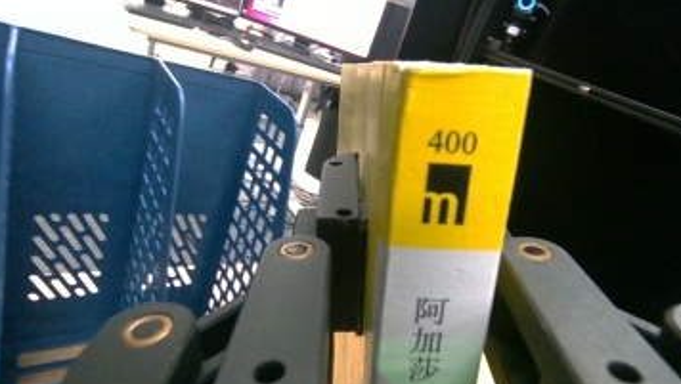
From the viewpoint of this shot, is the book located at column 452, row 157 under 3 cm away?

No.

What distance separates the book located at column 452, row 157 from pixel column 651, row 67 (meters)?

Best guess: 1.409 m.

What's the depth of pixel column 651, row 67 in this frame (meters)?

1.118 m from the camera.

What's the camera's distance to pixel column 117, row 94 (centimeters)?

That's 31.3 cm.

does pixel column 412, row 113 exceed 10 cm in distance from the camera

No.

